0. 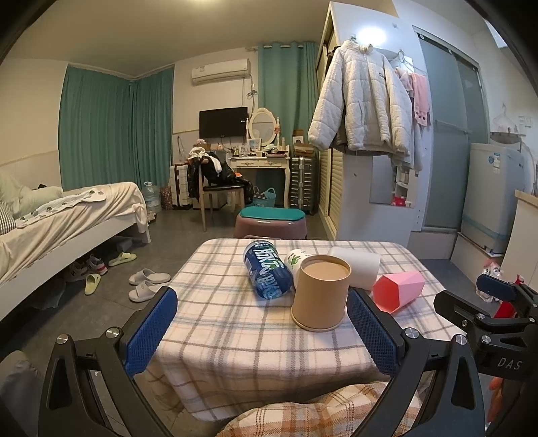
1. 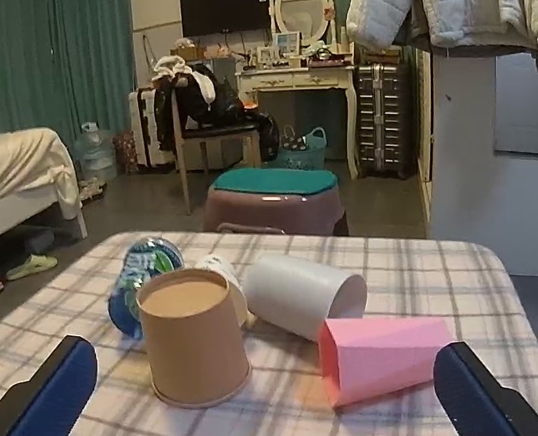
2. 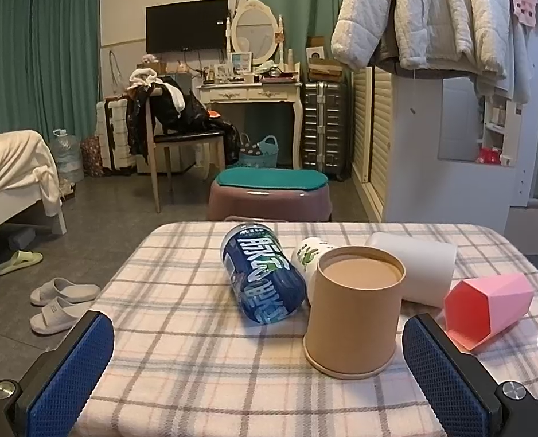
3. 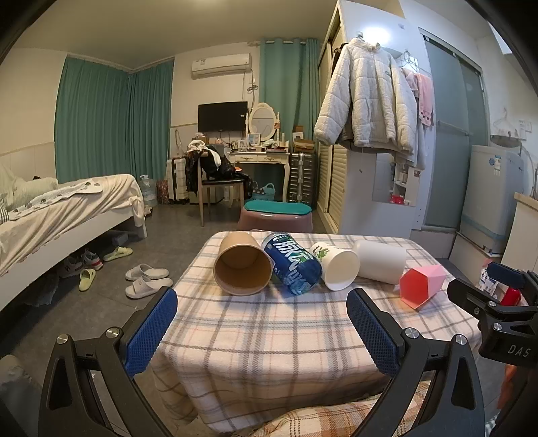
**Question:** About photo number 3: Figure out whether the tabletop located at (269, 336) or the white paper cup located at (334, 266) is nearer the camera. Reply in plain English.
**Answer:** That's the tabletop.

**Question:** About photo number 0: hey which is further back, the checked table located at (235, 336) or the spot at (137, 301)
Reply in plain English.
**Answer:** the spot at (137, 301)

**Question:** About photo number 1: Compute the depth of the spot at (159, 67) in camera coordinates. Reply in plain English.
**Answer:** Roughly 201.0cm.

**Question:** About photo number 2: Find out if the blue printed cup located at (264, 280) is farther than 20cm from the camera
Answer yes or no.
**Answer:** Yes

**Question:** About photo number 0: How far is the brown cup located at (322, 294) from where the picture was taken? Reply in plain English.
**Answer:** It's 25.3cm away.

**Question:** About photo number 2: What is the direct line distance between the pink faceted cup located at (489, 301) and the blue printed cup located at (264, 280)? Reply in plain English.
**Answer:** 20.9cm or so.

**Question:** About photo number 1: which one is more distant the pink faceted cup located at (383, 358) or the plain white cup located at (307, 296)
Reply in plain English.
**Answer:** The plain white cup is further.

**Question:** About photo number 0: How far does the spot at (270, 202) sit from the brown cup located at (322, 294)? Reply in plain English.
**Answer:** Straight line: 196.4cm.

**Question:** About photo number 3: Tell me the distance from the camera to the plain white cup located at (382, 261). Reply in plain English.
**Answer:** Close to 31.1cm.

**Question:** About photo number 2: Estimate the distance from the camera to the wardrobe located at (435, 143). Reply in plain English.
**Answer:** Close to 126.8cm.

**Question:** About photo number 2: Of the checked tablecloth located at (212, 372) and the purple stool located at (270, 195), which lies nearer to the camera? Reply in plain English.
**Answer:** The checked tablecloth is nearer.

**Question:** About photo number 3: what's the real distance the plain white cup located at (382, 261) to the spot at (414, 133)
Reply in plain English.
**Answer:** Somewhere around 104.9cm.

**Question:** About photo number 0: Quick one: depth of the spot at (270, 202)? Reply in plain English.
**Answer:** Around 218.0cm.

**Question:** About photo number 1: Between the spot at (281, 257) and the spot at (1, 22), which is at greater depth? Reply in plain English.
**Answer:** The spot at (1, 22) is further away.

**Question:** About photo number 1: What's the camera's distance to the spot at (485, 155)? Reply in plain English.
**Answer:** Somewhere near 118.5cm.

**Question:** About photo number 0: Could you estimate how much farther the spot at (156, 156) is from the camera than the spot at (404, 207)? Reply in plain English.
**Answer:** I'd say 183.5cm.

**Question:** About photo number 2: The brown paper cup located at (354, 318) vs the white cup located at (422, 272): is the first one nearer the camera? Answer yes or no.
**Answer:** Yes

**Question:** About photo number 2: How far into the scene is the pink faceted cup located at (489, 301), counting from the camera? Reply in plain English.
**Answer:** About 26.5cm.

